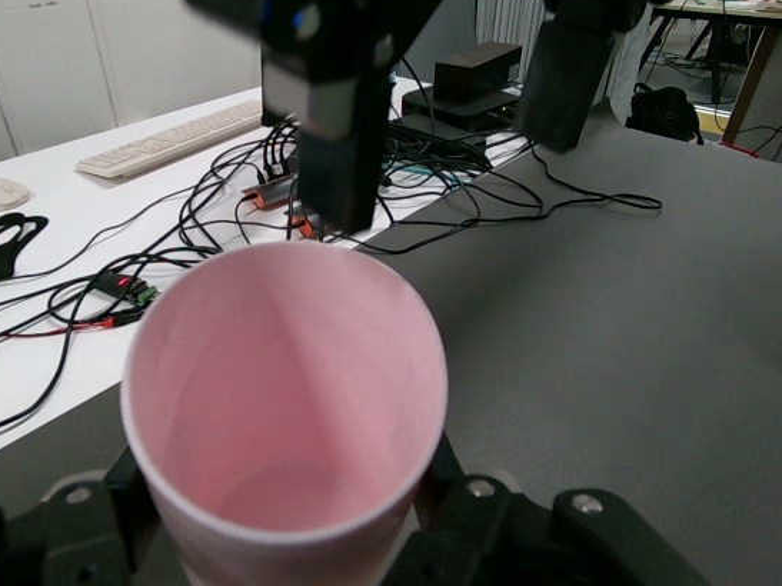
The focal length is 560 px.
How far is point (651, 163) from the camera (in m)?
0.93
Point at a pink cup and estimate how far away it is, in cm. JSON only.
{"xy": [285, 386], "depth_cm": 16.3}
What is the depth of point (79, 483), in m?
0.12
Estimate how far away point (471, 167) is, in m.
0.92
